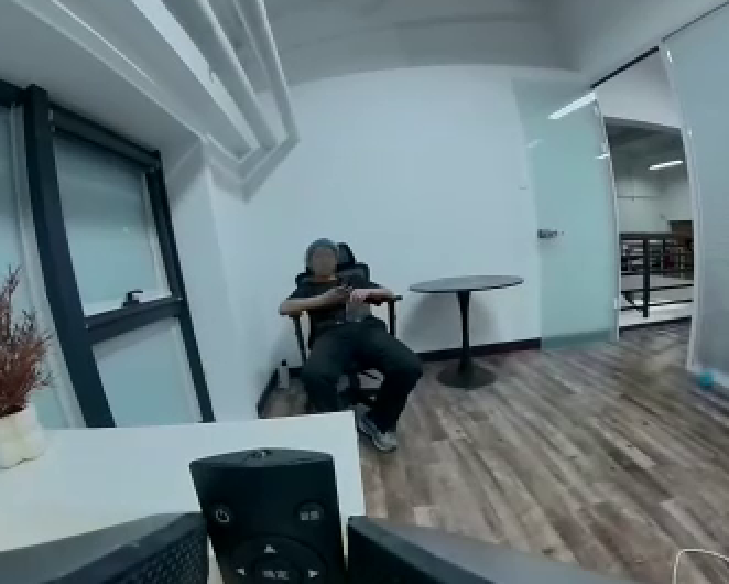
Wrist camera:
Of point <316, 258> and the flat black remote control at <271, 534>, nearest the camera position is the flat black remote control at <271, 534>.
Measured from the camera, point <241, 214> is 8.4 ft away.
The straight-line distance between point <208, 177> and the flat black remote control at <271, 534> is 6.6 ft.
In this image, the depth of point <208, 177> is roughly 5.7 ft.
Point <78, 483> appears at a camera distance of 0.9 ft.
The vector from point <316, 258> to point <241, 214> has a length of 3.0 ft.
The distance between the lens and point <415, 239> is 9.3 ft.
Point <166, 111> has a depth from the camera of 4.3 ft.
